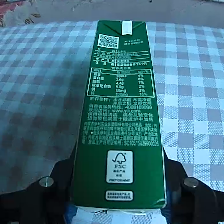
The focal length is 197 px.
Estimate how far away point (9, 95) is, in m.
0.22
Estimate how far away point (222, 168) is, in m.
0.14
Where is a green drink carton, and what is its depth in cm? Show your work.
Position in the image: (120, 111)
Edge pixels: (81, 115), (158, 115)
Apparent span = 158 - 81 = 77 px
Physical span ≈ 3.6 cm
Distance from the camera = focal length * physical span / apparent span = 197 * 3.6 / 77 = 9.2 cm
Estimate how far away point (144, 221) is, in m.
0.12
